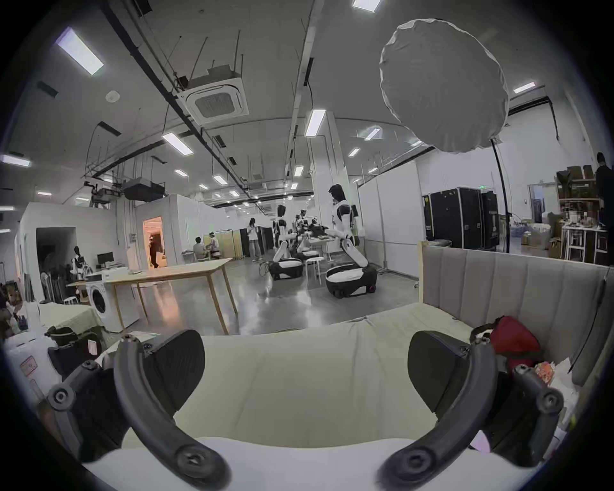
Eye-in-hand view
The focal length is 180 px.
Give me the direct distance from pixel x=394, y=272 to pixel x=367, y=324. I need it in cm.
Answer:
About 255.3cm, straight-line.
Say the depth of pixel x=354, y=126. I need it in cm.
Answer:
That's 625.7cm.
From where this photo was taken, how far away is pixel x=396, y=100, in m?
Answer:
Roughly 0.837m from the viewpoint.
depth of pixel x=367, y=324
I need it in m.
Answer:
Close to 0.864m.
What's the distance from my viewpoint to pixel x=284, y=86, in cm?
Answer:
379.1cm or so.
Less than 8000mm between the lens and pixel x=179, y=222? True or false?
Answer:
True
